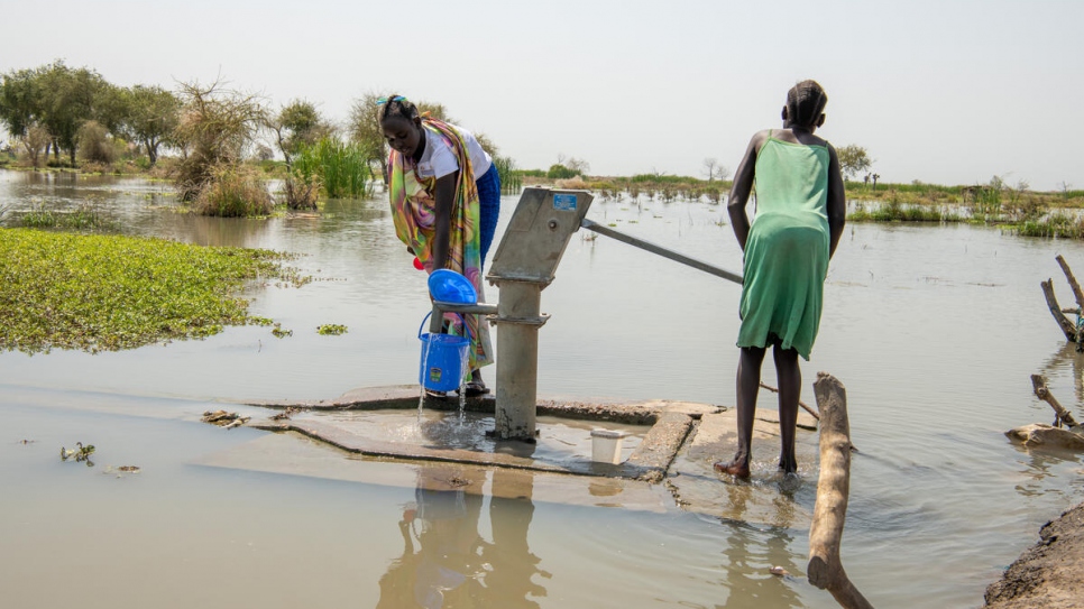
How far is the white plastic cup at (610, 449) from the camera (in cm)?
379.3
